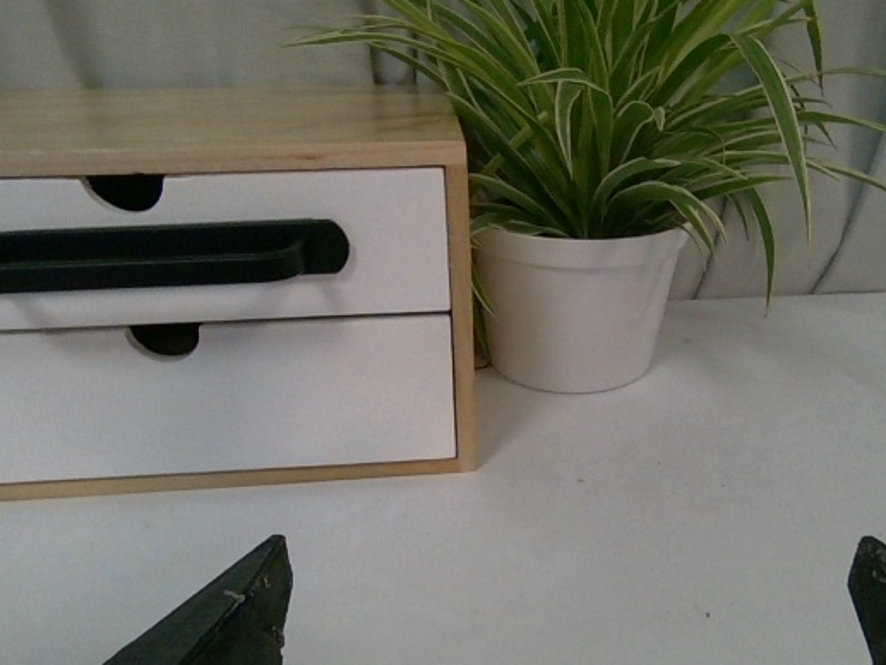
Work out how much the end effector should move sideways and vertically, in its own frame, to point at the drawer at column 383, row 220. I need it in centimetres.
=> 7.1cm to the left, then 2.8cm down
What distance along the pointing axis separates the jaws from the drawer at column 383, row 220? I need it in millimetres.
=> 279mm
